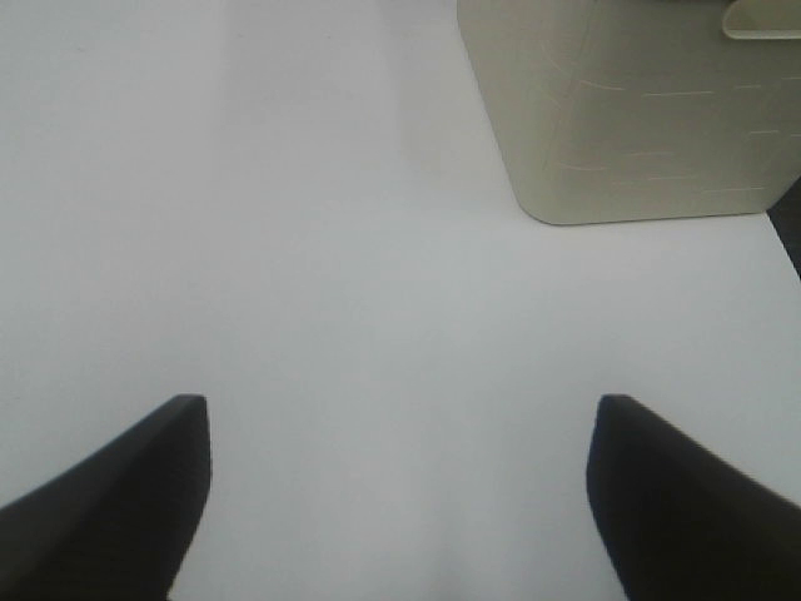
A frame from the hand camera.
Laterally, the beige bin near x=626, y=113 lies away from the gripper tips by 5 inches to the right.
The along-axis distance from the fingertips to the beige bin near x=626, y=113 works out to 11 inches.
